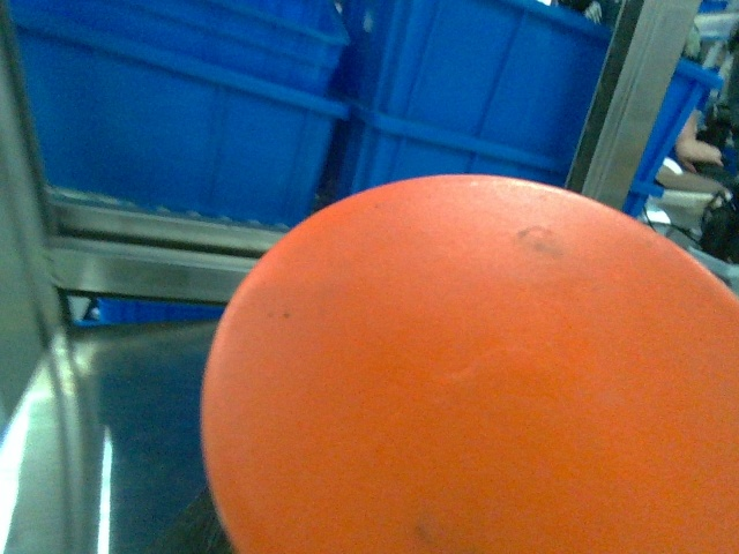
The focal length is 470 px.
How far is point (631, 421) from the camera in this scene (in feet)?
0.211

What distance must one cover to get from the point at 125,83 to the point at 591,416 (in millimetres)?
579

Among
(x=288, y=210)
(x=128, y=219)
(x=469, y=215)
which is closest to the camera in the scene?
(x=469, y=215)

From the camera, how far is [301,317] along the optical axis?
7.5 centimetres

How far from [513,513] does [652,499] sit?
1.8cm

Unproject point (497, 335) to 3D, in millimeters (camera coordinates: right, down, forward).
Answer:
(18, 7, 71)

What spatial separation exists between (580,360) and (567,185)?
592mm

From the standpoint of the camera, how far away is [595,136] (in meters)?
0.554

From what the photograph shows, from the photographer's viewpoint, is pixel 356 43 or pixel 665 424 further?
pixel 356 43

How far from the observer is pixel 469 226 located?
86mm

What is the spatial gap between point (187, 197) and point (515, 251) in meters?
0.566

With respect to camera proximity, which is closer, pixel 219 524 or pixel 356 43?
pixel 219 524

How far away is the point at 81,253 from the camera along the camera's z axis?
17.43 inches

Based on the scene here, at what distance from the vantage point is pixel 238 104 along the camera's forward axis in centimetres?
54.1

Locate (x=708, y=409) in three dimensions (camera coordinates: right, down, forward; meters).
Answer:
(0.047, 0.017, 0.066)

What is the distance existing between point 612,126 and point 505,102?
130 millimetres

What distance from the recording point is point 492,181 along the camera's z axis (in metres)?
0.097

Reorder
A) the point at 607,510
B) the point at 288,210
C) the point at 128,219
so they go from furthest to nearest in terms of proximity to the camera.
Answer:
the point at 288,210 → the point at 128,219 → the point at 607,510

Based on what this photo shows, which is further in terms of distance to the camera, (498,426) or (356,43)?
(356,43)

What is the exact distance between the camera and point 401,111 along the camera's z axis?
551mm

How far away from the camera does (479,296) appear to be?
0.075 meters

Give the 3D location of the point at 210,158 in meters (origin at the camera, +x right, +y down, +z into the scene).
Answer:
(-0.200, -0.155, 0.561)
